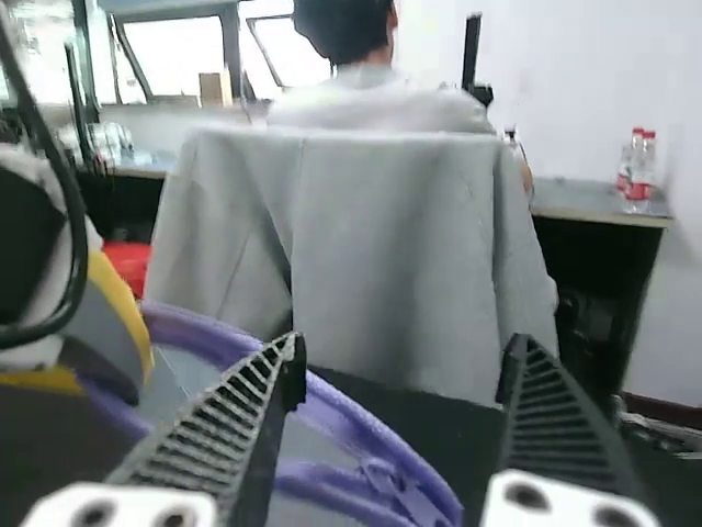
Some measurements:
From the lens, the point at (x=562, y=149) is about one hundred eighty centimetres away.
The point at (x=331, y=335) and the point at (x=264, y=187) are twenty-four centimetres apart.
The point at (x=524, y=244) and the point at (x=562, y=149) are one hundred thirty-two centimetres apart.
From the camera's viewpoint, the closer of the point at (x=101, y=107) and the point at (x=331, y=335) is the point at (x=331, y=335).
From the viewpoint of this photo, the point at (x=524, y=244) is sixty-six centimetres away.
